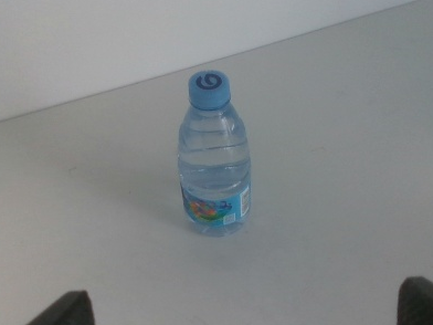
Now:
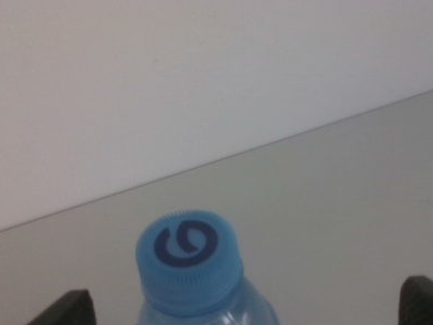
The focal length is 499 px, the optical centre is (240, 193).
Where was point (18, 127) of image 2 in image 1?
[73, 38]
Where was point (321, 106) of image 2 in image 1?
[273, 26]
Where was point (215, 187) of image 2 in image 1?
hidden
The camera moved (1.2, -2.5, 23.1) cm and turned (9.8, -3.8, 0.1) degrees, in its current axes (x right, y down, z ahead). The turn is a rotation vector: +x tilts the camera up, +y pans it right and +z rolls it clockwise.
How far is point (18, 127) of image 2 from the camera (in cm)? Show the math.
Same point in image 1: (73, 38)
Lens distortion: small
Without the rotation = (73, 38) rotated by (-9.8, 3.8, -0.1) degrees = (114, 130)
Parallax in x = 114 − 18 = 96 px
Pixels from centre = 114 − 240 = -126 px
Depth = (focal length × move right − pixels from centre × move ahead) ÷ parallax = (499 × 1.2 − (-126) × 23.1) ÷ 96 = (598.8 − (-2910.6)) ÷ 96 = 3509.4 ÷ 96 = 36.6 cm
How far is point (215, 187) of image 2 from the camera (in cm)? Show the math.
Same point in image 1: hidden, so can't triangulate
Estimated depth ≈ 42.2 cm
